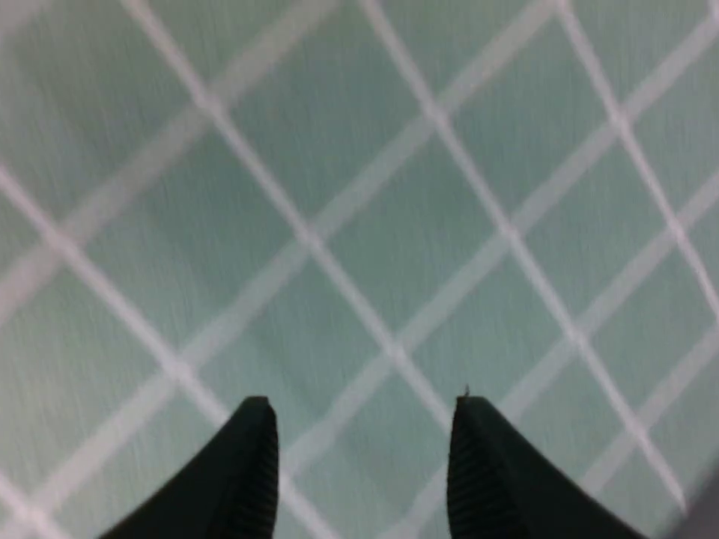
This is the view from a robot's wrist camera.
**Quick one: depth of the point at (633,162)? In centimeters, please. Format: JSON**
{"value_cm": 21.3}

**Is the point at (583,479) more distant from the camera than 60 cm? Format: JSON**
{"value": false}

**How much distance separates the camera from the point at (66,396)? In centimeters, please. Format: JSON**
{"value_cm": 16.4}

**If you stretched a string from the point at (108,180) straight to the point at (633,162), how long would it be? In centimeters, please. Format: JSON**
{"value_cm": 15.5}

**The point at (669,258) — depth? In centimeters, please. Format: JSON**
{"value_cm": 22.6}

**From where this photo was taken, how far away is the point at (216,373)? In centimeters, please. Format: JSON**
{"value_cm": 17.7}

